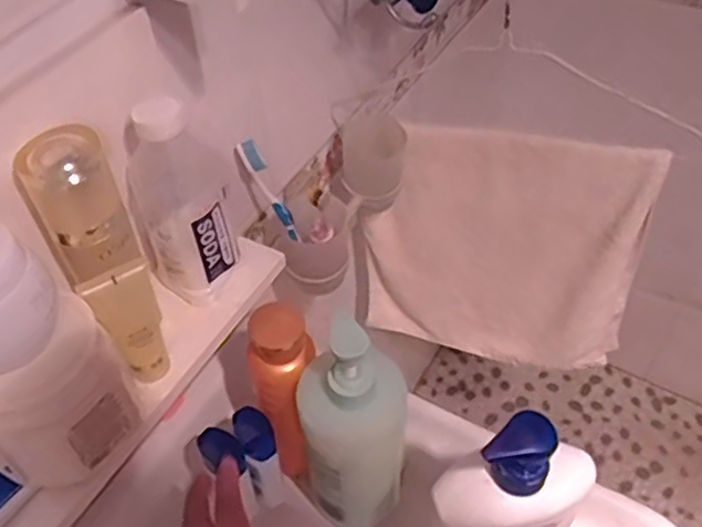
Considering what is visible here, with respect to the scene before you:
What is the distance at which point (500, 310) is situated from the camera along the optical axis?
0.899m

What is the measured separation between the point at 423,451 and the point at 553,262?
27.2cm

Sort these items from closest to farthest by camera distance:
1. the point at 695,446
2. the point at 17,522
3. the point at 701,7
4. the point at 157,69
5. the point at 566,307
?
the point at 17,522, the point at 157,69, the point at 566,307, the point at 701,7, the point at 695,446

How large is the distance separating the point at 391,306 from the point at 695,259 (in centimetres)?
66.7

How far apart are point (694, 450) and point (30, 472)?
1420mm

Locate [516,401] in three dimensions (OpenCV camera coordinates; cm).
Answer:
(36.1, 30.0, 156.5)

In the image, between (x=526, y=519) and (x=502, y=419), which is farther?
(x=502, y=419)

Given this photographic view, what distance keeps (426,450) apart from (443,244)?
0.267 metres

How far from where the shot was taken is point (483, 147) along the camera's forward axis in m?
0.752

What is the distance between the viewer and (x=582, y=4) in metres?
1.090

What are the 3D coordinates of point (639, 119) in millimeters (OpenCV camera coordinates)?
(472, -237, 1188)

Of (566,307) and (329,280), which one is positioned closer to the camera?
(329,280)

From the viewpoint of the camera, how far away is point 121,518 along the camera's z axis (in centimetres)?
63.8

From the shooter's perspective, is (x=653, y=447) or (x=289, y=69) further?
(x=653, y=447)

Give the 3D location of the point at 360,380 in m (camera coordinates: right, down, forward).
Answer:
(0.007, 0.088, 0.536)

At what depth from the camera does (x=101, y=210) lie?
42.6 cm

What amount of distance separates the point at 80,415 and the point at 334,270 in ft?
1.162

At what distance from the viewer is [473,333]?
0.940 meters

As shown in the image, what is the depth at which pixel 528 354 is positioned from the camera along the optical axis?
927mm

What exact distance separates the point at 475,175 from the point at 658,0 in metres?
0.499

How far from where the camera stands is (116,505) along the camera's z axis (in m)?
0.634

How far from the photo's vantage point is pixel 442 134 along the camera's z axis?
2.495 ft

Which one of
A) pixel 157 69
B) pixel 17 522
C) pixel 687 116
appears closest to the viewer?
pixel 17 522
